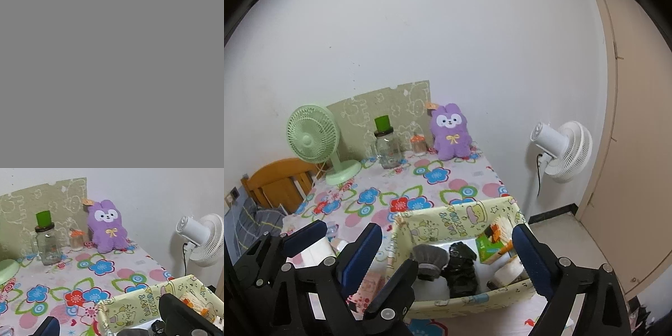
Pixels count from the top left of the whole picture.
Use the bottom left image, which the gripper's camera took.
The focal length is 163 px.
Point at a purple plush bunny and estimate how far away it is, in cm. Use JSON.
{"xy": [107, 227], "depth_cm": 58.2}
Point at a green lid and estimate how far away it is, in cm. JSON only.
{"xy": [44, 219], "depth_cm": 46.9}
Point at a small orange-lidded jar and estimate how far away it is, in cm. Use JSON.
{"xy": [76, 239], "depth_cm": 59.9}
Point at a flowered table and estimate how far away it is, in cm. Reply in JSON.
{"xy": [60, 277], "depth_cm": 47.7}
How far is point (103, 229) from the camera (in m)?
0.58
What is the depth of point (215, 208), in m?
0.92
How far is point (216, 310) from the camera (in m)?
0.25
